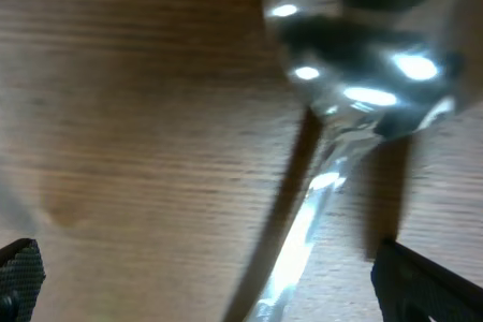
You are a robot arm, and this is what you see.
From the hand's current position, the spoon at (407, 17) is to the right.
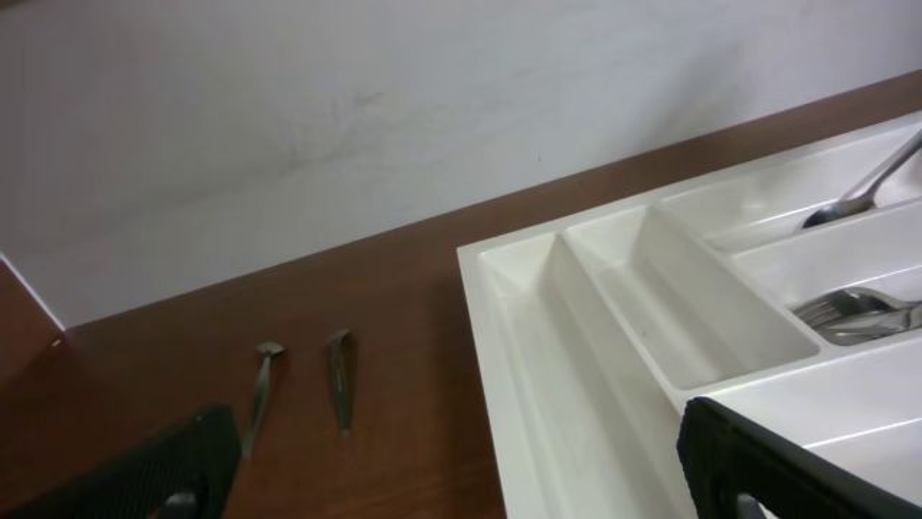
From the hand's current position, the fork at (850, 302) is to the right.
